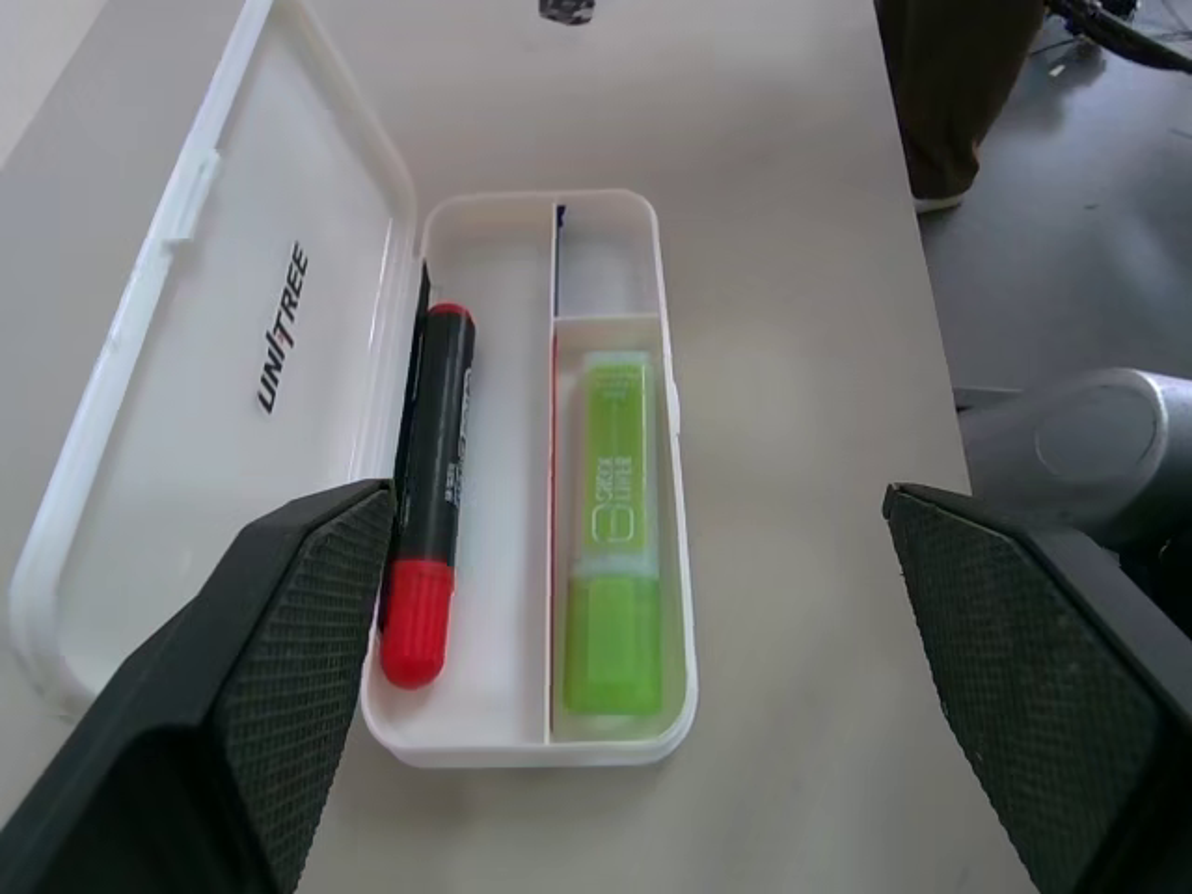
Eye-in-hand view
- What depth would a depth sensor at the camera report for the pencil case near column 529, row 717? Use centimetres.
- 19 centimetres
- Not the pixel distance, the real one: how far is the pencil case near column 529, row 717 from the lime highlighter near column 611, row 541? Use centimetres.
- 5 centimetres
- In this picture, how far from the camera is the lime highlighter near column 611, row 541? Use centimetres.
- 21 centimetres
